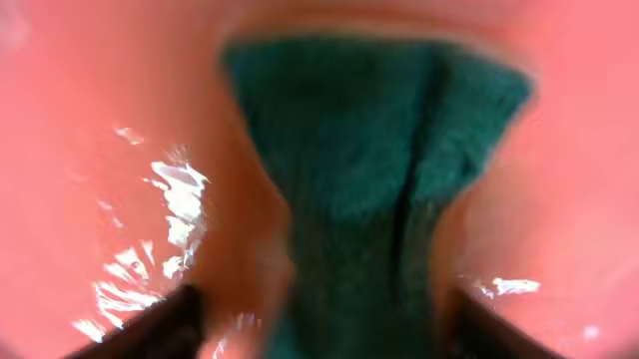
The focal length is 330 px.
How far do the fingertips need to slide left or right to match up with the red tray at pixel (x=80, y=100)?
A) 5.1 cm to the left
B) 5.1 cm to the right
A)

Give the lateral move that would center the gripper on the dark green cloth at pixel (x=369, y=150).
1.2 cm to the right.

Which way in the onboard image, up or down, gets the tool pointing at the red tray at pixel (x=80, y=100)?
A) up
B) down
A)

